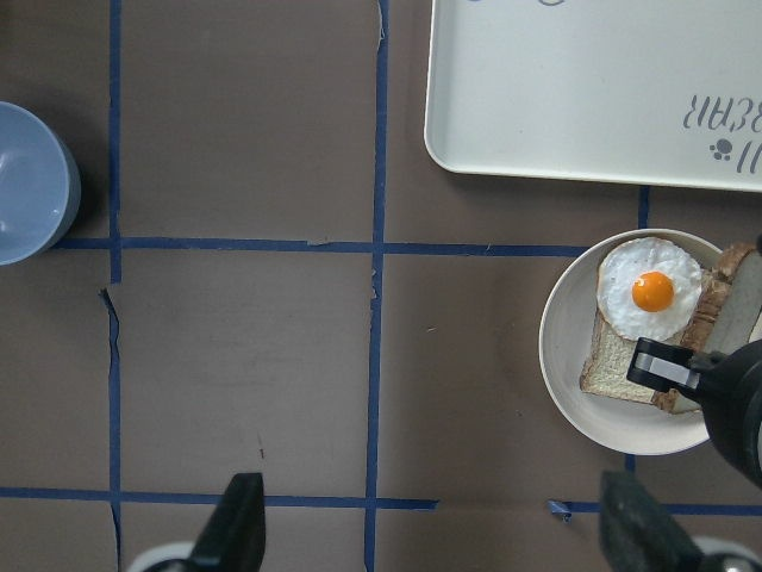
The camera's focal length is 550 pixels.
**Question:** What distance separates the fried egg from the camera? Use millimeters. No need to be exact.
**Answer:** 468

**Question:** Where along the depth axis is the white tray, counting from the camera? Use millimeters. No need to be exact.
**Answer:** 496

